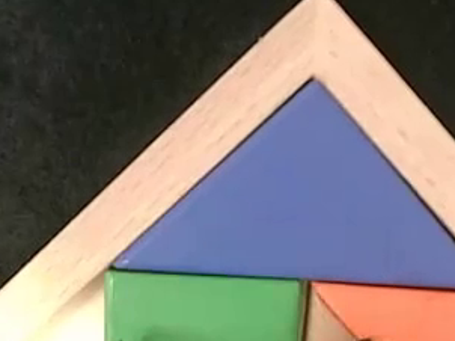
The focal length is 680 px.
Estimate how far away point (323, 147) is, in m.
0.115
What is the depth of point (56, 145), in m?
0.122
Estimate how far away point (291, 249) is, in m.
0.119
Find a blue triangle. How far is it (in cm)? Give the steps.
Location: (305, 202)
Opposite edges: (301, 278), (312, 82)
Size in the image = √((312 − 301)² + (278 − 82)²) = 196 px
True size ≈ 3.3 cm
Distance from the camera = focal length × true size / size in the image = 680 × 3.3 / 196 = 11.4 cm
